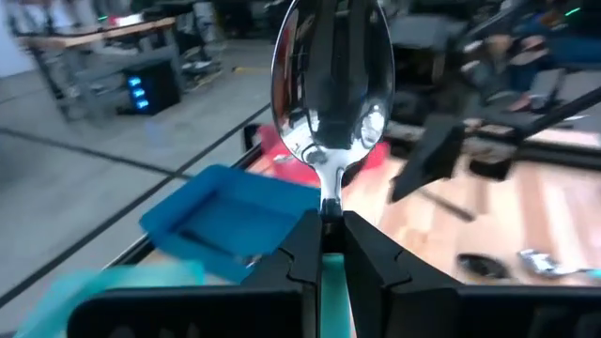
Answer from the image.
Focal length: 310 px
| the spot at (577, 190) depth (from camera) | 23 inches |
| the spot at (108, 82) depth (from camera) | 127 inches |
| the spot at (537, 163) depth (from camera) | 26 inches |
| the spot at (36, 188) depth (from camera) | 87 inches |
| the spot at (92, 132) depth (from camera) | 117 inches |
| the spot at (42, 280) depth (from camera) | 59 inches |
